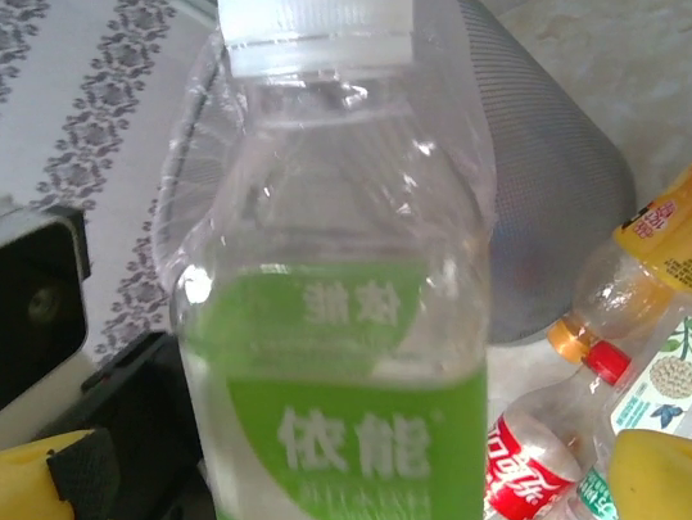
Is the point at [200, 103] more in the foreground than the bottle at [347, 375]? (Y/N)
N.
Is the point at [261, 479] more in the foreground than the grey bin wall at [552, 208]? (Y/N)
Y.
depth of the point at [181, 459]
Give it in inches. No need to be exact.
7 in.
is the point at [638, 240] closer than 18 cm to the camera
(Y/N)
N.
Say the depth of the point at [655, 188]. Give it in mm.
364 mm.
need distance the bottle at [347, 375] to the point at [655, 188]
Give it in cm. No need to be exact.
37 cm.
